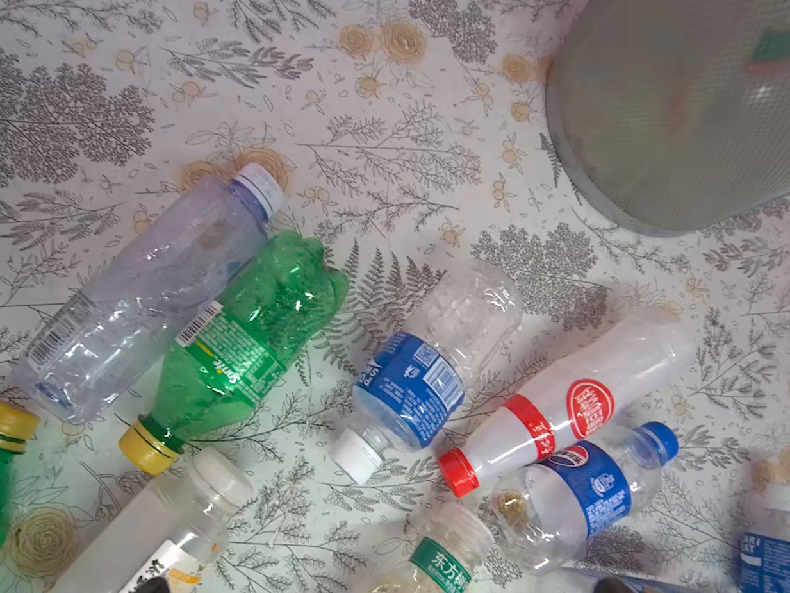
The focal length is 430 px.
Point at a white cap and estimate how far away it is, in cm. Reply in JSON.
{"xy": [354, 455], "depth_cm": 26.8}
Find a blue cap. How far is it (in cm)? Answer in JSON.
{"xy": [662, 439], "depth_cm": 32.9}
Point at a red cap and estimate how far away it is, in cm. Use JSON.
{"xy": [457, 468], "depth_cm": 30.2}
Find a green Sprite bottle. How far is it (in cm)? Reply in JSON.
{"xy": [230, 354], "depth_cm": 24.3}
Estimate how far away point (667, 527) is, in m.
0.368
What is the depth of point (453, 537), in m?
0.288
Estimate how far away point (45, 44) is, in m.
0.302
